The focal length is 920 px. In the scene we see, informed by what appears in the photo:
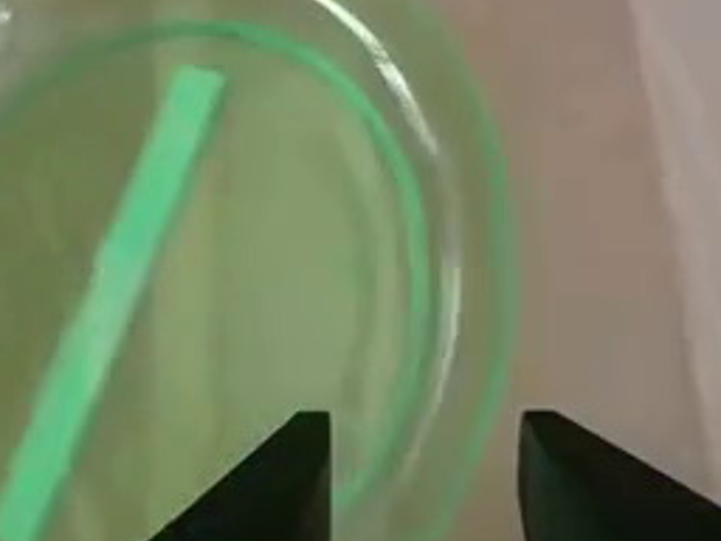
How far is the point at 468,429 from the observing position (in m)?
0.149

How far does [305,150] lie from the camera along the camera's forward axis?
0.173 m

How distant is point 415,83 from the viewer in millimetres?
169

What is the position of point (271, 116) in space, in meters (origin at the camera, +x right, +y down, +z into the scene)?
(-0.017, -0.030, 0.178)

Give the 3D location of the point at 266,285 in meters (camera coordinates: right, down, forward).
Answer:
(-0.018, 0.003, 0.168)

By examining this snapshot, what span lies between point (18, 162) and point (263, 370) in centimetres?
7.8

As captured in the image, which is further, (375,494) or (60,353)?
(60,353)

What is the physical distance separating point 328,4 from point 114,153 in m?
0.054

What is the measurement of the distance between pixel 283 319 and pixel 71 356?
46 mm

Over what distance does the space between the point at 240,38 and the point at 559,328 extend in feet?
0.289

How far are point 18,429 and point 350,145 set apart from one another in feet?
0.283

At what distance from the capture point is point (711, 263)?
5.57 inches

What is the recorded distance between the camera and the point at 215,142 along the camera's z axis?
18.1 centimetres

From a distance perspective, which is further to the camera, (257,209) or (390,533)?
(257,209)

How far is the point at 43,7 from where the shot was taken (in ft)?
0.682

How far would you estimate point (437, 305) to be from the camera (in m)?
0.156

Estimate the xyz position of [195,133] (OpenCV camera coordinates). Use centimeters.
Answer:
(-3.3, -2.7, 18.3)

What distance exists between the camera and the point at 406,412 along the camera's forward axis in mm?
153

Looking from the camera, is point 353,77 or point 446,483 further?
point 353,77

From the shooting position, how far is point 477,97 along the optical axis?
163mm

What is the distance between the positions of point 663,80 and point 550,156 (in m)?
0.022
